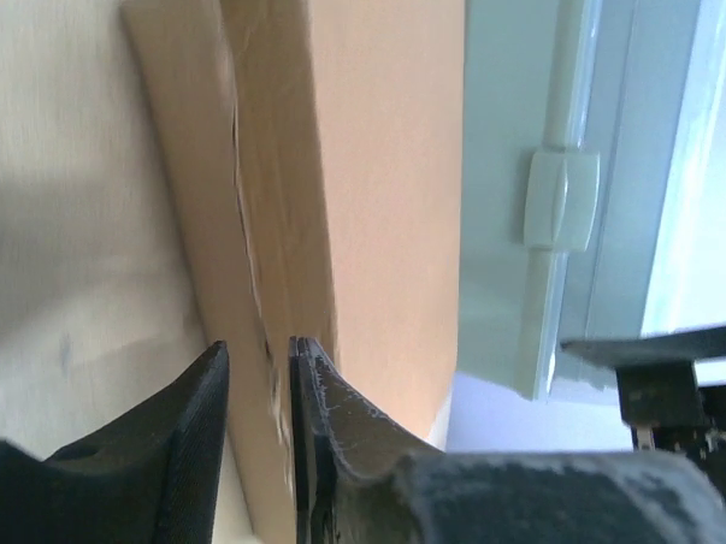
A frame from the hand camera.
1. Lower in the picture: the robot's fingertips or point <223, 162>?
The robot's fingertips are lower in the picture.
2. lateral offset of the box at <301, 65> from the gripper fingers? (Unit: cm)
1.0 cm right, more or less.
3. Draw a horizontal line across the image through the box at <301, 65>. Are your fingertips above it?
No.
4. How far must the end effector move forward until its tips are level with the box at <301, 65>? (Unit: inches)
About 2.1 in, forward only.
